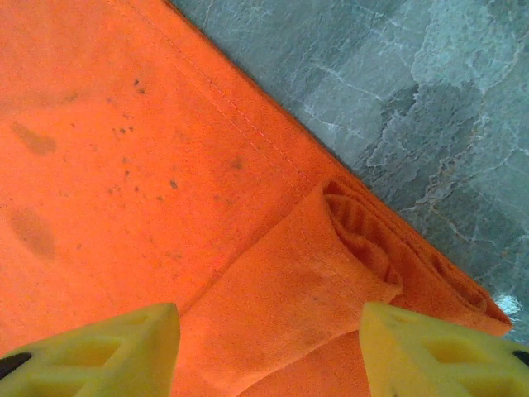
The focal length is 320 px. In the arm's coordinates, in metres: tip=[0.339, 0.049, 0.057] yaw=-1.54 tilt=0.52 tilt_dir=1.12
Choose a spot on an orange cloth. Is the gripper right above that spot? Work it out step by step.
Orange cloth: at (289, 298)
Where the gripper would land: (299, 281)
Offset right in the image ≈ -0.004 m
Offset up in the image ≈ -0.008 m
Image right, in the arm's axes = (cos(yaw), sin(yaw)) = (cos(-1.54), sin(-1.54)) = (0.031, -1.000)
Image up, in the arm's axes = (-sin(yaw), cos(yaw)) = (1.000, 0.031)
Move = offset right · image right + offset up · image up = -0.004 · (0.031, -1.000) + (-0.008) · (1.000, 0.031) = (-0.008, 0.004) m
Target = tip + move = (0.339, 0.049) + (-0.008, 0.004) = (0.331, 0.053) m
Distance to move = √((-0.008)² + 0.004²) = 0.009 m
Lined up (within 0.02 m)? 0.009 < 0.02, so yes
